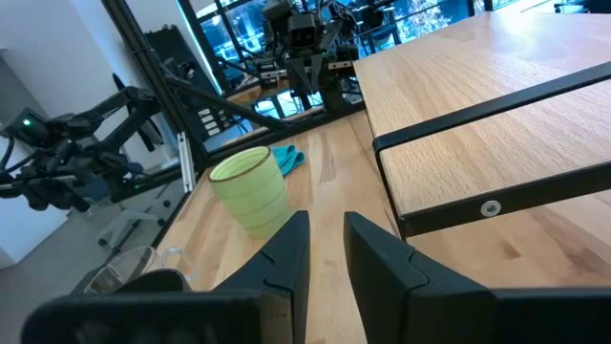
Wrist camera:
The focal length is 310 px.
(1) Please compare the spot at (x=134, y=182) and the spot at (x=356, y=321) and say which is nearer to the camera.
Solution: The nearer one is the spot at (x=356, y=321).
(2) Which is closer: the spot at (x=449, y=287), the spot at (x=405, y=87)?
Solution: I'd say the spot at (x=449, y=287).
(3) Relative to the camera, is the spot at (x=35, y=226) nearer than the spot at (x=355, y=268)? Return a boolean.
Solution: false
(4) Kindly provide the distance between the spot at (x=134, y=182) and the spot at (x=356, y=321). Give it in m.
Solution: Looks like 0.772 m.
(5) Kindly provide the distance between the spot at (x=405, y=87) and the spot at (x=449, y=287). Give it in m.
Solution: About 0.238 m apart.
